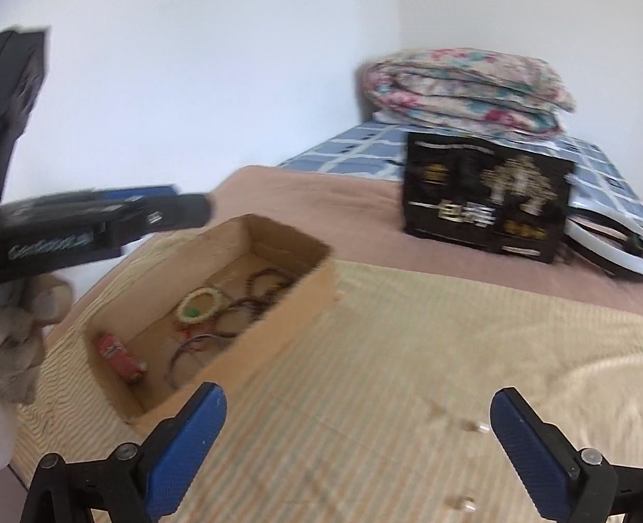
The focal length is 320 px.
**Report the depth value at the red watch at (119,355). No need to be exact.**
Looks like 25 centimetres.

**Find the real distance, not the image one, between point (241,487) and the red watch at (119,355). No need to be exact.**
Roughly 17 centimetres.

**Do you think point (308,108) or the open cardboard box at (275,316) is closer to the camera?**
The open cardboard box at (275,316) is in front.

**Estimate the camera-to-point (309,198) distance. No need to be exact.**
Estimated at 58 centimetres.

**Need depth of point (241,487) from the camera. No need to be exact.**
20 centimetres.

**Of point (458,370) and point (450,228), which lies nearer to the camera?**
That's point (458,370).

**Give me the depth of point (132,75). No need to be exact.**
The camera is 43 centimetres from point (132,75).

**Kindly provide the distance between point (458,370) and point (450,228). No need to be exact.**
Around 22 centimetres, point to point.

